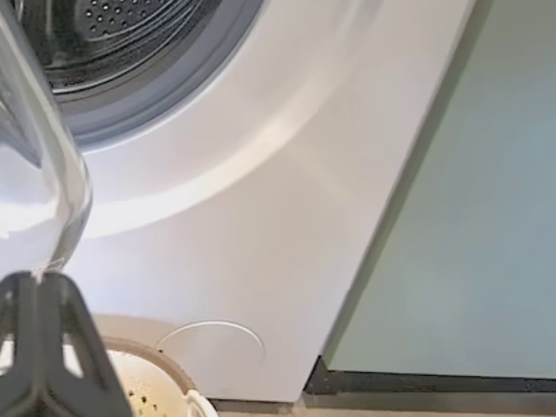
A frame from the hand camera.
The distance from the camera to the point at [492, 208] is 25.1 inches.
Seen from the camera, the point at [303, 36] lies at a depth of 20.2 inches.
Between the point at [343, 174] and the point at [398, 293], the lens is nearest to the point at [343, 174].
